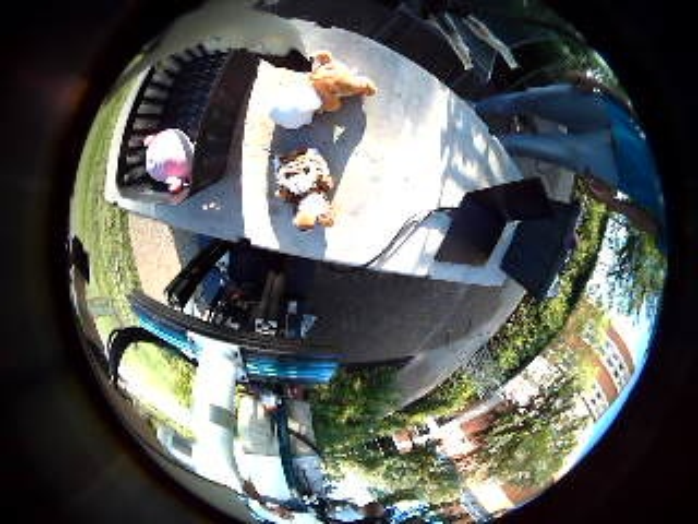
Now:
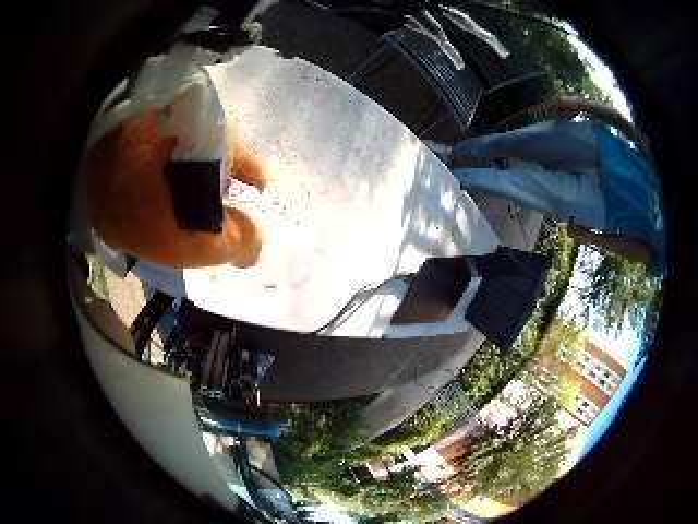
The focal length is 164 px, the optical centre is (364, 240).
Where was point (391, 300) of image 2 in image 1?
[435, 235]
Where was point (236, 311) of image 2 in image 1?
[294, 243]
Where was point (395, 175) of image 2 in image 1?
[432, 116]
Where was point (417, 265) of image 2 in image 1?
[458, 198]
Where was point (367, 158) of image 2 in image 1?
[407, 101]
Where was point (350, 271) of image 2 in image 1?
[400, 200]
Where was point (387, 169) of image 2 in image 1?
[424, 111]
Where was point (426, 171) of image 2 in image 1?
[458, 114]
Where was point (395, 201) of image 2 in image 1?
[434, 138]
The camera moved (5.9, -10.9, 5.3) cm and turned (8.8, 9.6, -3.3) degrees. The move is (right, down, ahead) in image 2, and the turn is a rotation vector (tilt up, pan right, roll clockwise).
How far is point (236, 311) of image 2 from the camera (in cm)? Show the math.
In image 1: (294, 243)
Lens distortion: too large to triangulate
Estimated depth ~ 30.3 cm
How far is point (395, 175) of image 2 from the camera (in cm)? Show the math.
In image 1: (432, 116)
Lens distortion: too large to triangulate
Estimated depth ~ 36.5 cm
